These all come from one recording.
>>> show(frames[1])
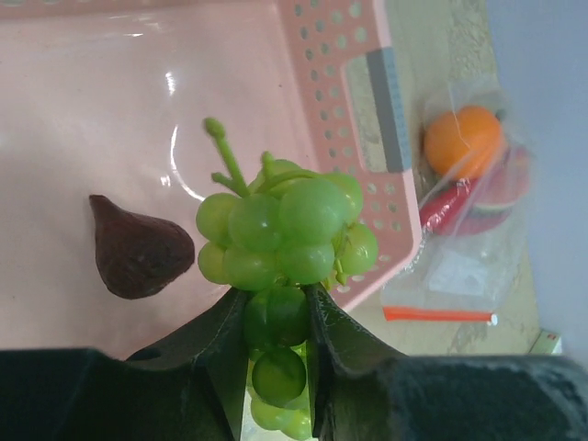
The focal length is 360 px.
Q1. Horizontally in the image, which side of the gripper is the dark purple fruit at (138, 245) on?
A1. left

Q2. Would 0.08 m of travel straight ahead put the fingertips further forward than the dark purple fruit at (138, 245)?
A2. yep

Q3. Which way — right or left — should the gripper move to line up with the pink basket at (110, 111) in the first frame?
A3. left

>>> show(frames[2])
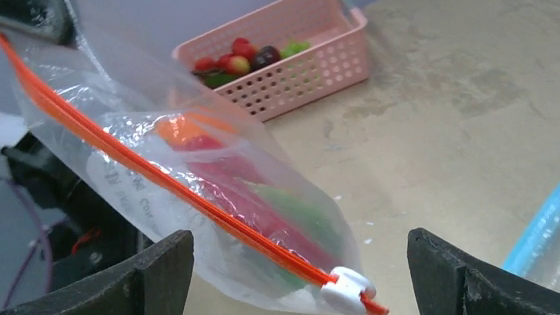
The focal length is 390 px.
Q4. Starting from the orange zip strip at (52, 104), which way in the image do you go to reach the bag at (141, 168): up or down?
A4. down

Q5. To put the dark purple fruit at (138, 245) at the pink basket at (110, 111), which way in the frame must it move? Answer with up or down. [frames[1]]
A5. up

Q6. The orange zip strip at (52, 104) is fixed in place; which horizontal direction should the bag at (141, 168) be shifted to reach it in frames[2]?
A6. left

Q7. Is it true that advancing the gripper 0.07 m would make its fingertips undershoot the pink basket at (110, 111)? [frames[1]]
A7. yep

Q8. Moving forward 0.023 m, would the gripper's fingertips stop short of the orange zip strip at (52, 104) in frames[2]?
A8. yep

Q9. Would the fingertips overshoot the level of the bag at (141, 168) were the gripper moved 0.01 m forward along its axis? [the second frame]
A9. nope

